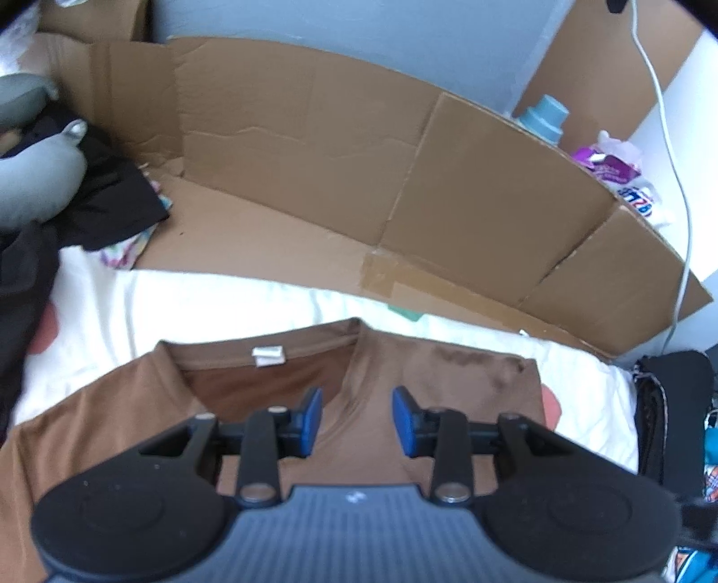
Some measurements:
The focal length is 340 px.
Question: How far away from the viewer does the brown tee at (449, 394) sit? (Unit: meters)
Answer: 0.303

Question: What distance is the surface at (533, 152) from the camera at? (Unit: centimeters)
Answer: 24.5

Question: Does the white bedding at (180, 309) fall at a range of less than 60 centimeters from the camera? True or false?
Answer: True.

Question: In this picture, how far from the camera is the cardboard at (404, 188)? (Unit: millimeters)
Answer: 330

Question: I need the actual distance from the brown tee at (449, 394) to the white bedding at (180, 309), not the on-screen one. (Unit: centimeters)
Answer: 26.6

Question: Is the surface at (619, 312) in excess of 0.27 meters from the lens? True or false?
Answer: True.

